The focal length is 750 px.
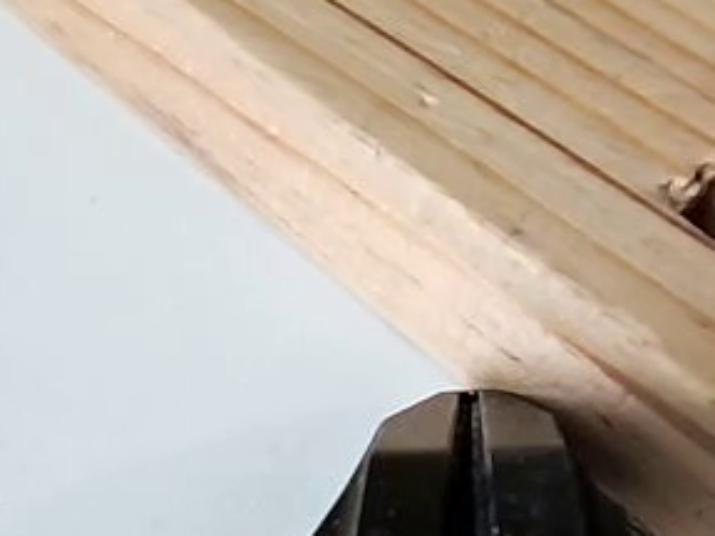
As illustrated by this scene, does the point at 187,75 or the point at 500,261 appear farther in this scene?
the point at 187,75

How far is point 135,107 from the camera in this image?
0.457 ft

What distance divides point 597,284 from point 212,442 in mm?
59

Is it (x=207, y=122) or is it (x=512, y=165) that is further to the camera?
(x=207, y=122)

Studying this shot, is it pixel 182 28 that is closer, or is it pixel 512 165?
pixel 512 165

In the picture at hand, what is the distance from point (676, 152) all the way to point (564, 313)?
1.07 inches

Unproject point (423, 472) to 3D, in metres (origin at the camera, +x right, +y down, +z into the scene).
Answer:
(0.006, 0.020, 0.072)

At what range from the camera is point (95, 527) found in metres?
0.100

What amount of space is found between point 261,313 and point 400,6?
49mm

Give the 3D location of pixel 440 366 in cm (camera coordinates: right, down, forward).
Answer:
(1.3, 1.5, 11.2)

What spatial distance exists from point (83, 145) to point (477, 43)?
0.075 meters

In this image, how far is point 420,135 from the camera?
0.310 ft

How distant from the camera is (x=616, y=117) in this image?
3.75 inches

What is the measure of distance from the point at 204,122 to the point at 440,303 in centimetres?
5.1

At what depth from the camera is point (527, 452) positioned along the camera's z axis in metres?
0.073

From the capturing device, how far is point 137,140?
0.142 meters

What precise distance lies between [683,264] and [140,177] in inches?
3.69

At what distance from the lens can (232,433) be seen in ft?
0.356

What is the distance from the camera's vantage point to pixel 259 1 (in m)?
0.112

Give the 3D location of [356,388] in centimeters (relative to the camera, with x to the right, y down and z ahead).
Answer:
(0.0, 1.8, 11.3)

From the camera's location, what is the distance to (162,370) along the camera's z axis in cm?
11.5
